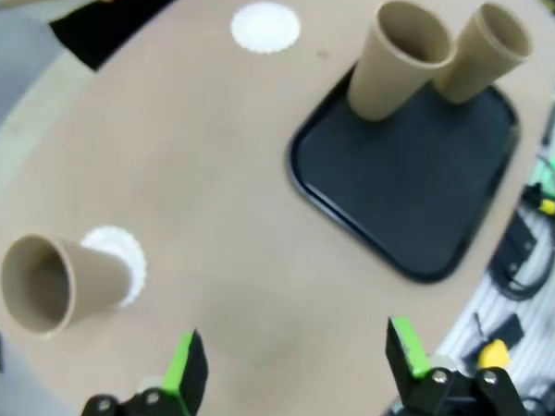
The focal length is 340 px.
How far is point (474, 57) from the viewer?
326 millimetres

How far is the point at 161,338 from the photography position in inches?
14.39

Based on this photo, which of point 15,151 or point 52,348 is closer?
point 52,348

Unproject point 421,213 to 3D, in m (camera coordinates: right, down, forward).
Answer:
(0.183, 0.006, 0.404)

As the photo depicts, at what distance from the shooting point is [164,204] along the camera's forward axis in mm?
391

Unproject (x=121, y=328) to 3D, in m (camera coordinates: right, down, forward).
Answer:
(-0.190, 0.146, 0.364)

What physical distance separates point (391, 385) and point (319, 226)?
0.22 metres

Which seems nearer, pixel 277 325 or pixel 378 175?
pixel 277 325

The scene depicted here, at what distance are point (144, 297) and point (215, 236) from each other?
11.4 centimetres

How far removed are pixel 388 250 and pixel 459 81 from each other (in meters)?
0.24

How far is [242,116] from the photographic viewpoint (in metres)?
0.41

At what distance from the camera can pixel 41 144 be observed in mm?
396

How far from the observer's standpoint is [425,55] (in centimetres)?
33.1

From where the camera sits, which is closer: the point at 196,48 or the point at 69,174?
the point at 69,174

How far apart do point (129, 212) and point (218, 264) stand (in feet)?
0.42

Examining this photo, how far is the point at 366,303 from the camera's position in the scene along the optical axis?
15.12 inches

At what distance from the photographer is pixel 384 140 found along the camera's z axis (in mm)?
418

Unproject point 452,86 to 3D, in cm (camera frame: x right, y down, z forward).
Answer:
(24.0, -16.8, 40.1)

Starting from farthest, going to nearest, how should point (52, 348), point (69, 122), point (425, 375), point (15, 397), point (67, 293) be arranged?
point (15, 397)
point (69, 122)
point (52, 348)
point (67, 293)
point (425, 375)

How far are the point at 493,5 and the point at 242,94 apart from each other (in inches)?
13.63

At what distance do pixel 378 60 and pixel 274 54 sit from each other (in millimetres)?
183

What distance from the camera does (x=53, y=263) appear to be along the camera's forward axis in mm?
298

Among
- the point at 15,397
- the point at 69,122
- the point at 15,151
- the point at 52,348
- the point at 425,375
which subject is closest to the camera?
the point at 425,375
